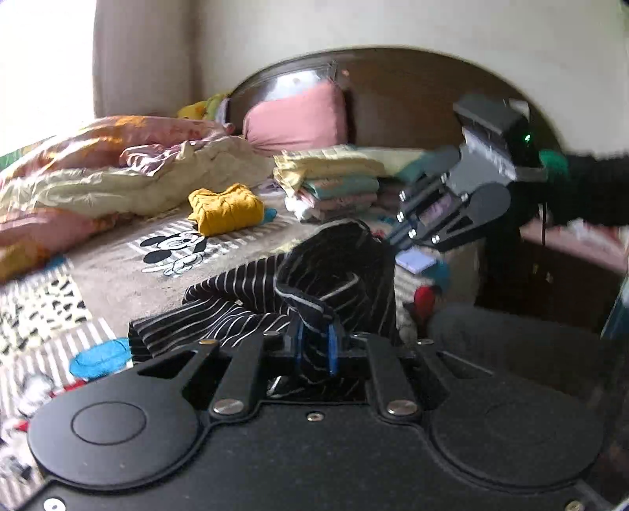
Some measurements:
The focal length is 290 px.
The camera's distance to pixel x=420, y=294 comes out to 44.4 cm.
The camera's distance to pixel x=287, y=6 comes out to 113.3 cm.
The camera's distance to pixel x=452, y=184 comes out to 26.3 cm.
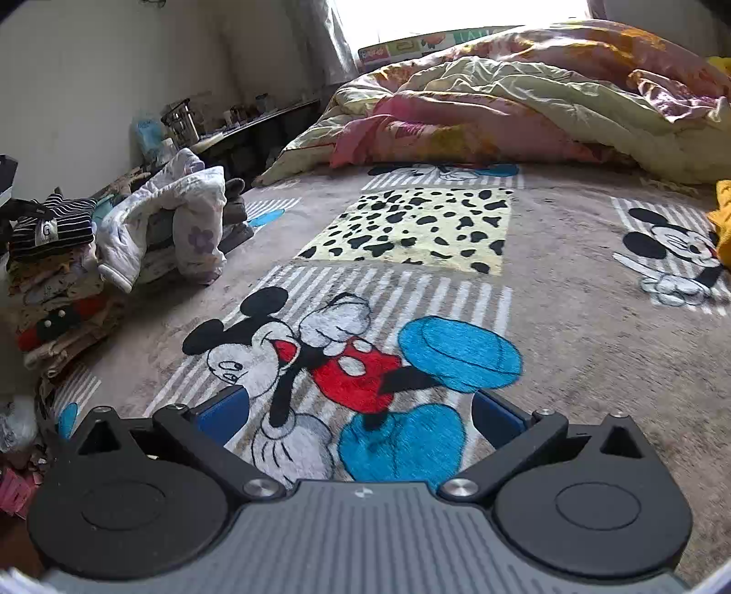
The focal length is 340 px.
The camera's distance to pixel x=560, y=262 comes out to 34.2 cm.
The camera's distance to pixel x=434, y=349 comes out to 29.7 cm.
The camera's distance to pixel x=638, y=278 comes out to 28.4 cm.
